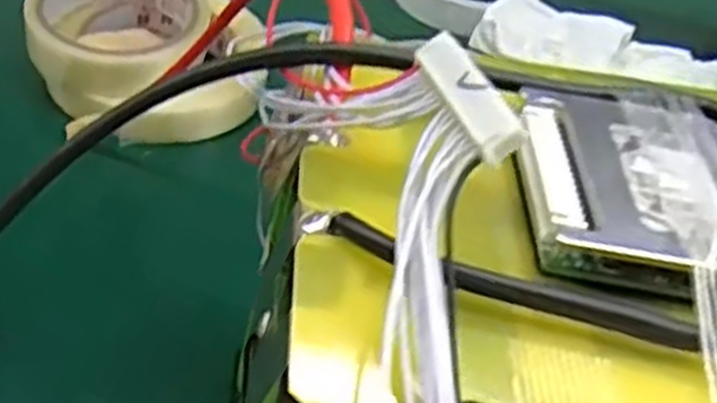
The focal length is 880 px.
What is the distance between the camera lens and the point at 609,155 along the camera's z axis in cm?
22.0

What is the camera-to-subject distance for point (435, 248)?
174 millimetres

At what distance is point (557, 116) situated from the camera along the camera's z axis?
0.758ft

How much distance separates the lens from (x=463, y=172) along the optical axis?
0.18 meters

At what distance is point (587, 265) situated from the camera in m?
0.20

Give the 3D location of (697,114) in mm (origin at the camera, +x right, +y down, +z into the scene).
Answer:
(80, -20, 244)

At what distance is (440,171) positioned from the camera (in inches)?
7.16

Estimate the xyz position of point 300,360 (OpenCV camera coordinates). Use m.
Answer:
(-0.011, 0.030, 0.165)

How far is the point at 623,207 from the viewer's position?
0.669ft

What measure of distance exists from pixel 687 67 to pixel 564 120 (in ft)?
1.17

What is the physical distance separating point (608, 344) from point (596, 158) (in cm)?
4.8

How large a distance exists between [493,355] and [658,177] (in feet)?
0.22

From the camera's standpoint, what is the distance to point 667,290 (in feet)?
0.65

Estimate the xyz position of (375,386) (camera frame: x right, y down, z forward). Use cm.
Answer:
(0.3, 3.5, 16.8)

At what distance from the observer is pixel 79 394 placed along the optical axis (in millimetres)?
309
